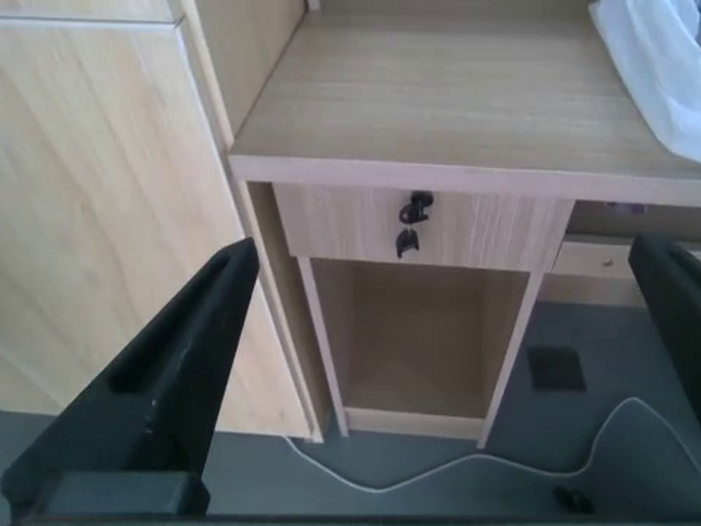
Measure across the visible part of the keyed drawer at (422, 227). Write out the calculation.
Actual size ≈ 26.8 cm
Endpoints: (281, 219), (561, 236)
Size in pixels = √((561 - 281)² + (236 - 219)²) = 281 px
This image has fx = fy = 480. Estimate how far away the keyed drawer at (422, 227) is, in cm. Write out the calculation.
Distance from the camera = focal length · actual size / size in pixels = 480 · 26.8 / 281 = 45.8 cm
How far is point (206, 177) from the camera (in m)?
0.413
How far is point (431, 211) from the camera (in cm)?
43.7
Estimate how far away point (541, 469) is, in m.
0.852
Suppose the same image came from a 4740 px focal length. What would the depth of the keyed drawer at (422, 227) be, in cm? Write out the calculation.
Distance from the camera = focal length · actual size / size in pixels = 4740 · 26.8 / 281 = 452.1 cm
